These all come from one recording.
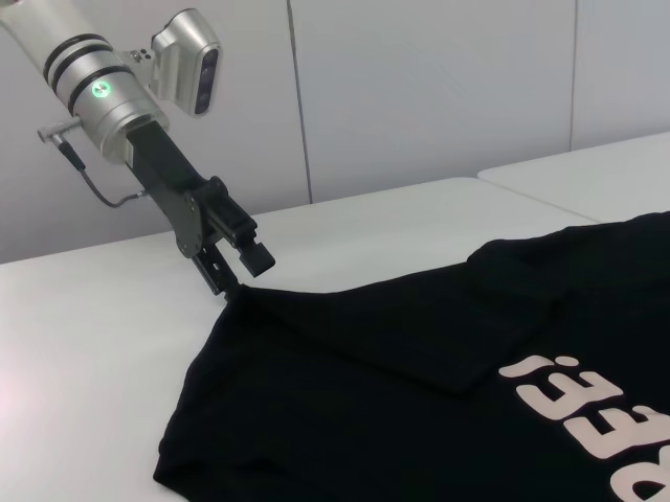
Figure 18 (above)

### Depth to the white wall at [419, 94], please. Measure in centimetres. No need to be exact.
85

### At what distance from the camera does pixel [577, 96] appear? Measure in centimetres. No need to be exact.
92

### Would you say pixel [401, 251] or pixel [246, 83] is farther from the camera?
pixel [246, 83]

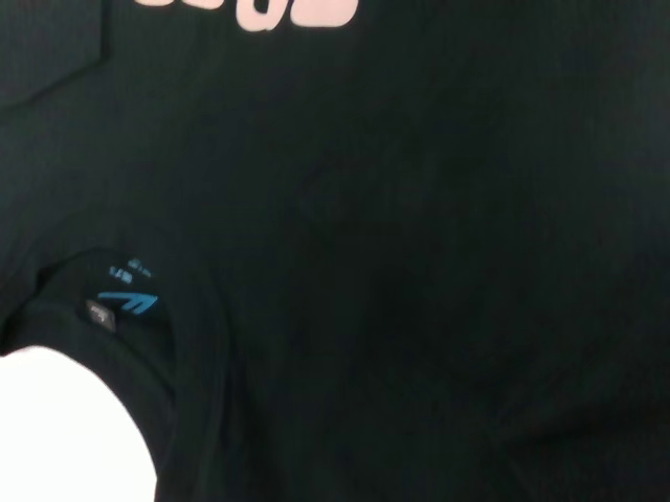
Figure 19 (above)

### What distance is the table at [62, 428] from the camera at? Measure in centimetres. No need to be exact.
33

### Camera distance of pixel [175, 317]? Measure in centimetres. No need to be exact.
29

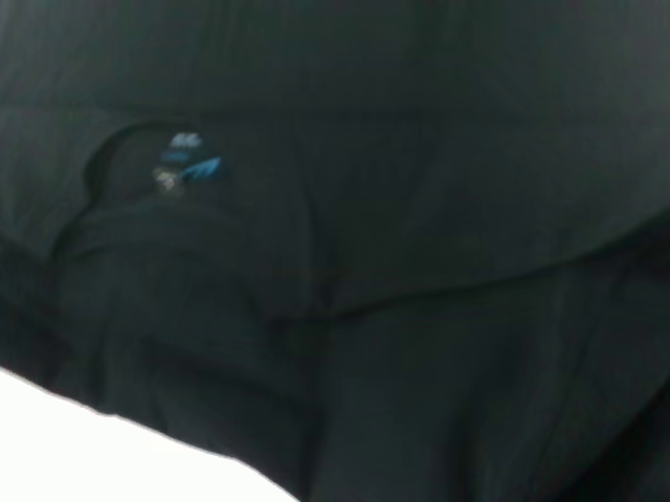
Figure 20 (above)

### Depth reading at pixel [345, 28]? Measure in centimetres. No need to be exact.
32

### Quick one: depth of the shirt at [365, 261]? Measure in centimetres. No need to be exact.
28

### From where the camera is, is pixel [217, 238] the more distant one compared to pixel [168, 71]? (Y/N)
N

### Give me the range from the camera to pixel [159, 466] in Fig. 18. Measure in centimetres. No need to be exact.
34

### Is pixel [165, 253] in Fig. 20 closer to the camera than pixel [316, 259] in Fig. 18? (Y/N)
Y

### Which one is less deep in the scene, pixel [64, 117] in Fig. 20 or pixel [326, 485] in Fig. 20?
pixel [326, 485] in Fig. 20

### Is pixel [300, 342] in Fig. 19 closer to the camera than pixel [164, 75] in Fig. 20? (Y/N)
Y

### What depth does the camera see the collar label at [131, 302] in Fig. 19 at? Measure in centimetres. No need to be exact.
31

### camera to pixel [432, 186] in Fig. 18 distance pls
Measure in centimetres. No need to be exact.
82

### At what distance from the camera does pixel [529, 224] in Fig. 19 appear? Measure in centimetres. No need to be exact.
21

